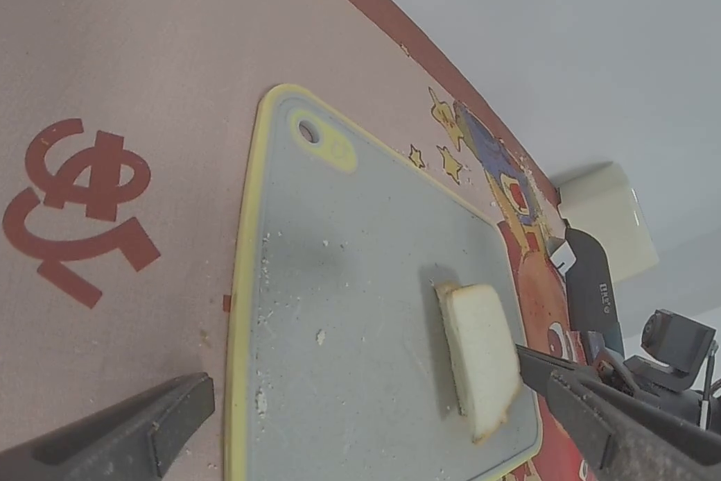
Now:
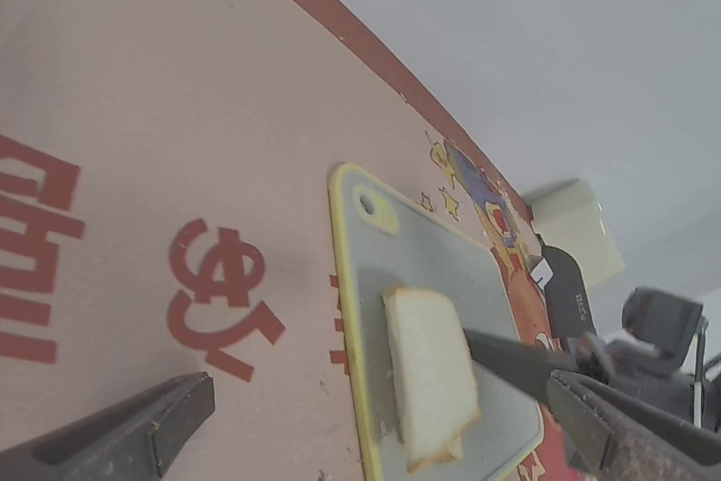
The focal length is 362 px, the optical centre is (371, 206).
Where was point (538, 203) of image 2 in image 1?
[568, 186]
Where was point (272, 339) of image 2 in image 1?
[138, 264]
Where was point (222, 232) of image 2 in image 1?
[102, 137]
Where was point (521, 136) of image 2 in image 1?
[547, 109]
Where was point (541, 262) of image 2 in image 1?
[563, 245]
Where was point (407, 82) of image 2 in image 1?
[413, 38]
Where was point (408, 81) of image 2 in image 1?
[415, 38]
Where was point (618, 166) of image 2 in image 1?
[654, 150]
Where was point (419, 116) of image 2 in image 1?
[423, 72]
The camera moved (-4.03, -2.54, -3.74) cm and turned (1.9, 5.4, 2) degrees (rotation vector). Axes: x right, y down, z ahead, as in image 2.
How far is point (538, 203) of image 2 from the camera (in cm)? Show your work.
Match in image 1: (568, 186)
Lens distortion: too large to triangulate
Depth by eye: about 83.1 cm
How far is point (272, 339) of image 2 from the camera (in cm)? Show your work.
Match in image 1: (138, 264)
Lens distortion: too large to triangulate
Depth by eye: about 12.4 cm
